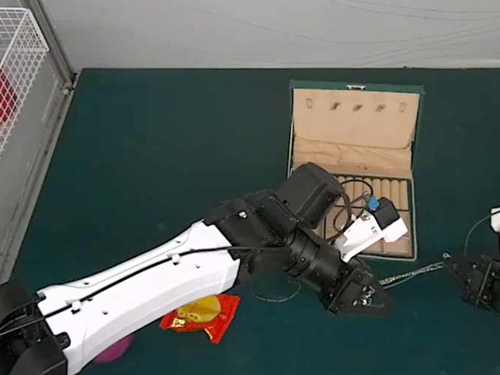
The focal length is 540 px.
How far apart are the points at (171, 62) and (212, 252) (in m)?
0.78
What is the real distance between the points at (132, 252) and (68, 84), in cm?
85.7
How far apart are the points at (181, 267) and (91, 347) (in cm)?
10.0
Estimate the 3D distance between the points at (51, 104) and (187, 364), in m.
0.68
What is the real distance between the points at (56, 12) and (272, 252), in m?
0.84
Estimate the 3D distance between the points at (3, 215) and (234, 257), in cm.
71.4
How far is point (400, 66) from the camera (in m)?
1.27
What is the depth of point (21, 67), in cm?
74.9
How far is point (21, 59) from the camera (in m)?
0.75
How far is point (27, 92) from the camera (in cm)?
77.1
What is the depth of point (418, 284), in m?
0.76
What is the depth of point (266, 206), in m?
0.62
